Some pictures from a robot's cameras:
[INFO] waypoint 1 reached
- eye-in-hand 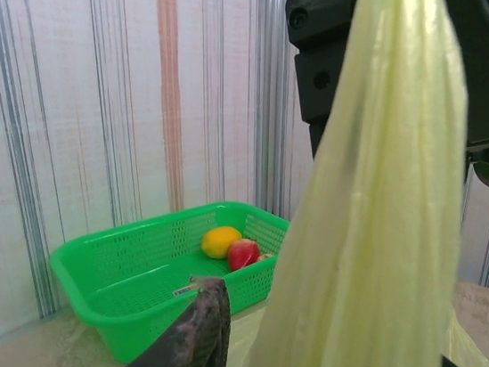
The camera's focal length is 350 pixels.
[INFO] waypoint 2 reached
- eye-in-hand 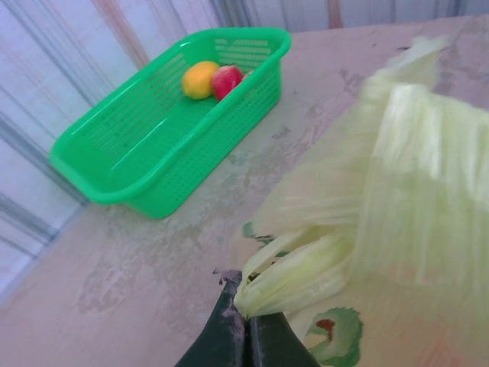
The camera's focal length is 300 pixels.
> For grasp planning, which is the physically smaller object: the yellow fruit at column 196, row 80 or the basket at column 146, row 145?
yellow fruit
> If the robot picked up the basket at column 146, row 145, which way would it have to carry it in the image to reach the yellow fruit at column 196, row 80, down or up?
up
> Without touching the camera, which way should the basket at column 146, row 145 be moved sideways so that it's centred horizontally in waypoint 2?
right
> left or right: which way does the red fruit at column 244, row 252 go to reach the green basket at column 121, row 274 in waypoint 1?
left
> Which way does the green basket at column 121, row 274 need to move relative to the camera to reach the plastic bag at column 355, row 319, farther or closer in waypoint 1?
closer
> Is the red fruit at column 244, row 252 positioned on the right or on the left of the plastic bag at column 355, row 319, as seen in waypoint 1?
left
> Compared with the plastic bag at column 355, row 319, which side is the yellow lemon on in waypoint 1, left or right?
left
